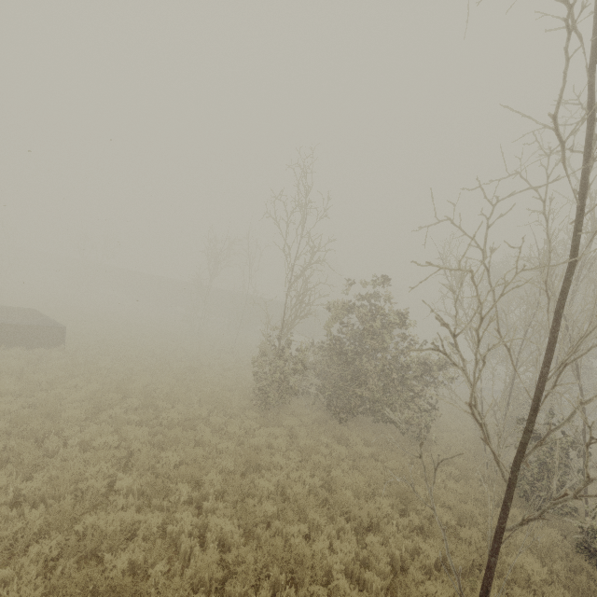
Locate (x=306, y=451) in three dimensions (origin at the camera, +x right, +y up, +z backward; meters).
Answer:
(0.27, -5.12, -10.02)

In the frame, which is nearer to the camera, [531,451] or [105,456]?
[531,451]

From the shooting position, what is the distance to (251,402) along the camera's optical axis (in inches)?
531

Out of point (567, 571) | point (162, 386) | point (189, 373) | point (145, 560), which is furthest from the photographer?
point (189, 373)

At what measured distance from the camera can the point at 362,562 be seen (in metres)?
6.42

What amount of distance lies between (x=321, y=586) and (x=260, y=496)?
2.66 metres

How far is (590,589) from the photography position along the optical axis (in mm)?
6691

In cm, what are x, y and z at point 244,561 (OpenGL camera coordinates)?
(-101, -497, -564)

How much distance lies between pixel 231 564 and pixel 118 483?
129 inches

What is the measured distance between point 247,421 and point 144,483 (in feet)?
15.3

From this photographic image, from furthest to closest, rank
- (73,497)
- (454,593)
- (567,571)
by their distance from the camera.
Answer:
(567,571)
(73,497)
(454,593)

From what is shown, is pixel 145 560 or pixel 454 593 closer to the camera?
pixel 145 560

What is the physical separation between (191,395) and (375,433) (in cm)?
866

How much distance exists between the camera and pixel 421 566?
643 cm

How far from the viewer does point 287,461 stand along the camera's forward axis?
31.1 feet

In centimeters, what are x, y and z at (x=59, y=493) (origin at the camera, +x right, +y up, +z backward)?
(-496, -405, -619)

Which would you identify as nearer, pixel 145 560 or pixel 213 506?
pixel 145 560

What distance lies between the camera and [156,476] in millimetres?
7707

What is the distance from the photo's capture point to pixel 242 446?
976cm

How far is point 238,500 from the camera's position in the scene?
7625mm

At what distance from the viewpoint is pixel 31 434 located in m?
7.97
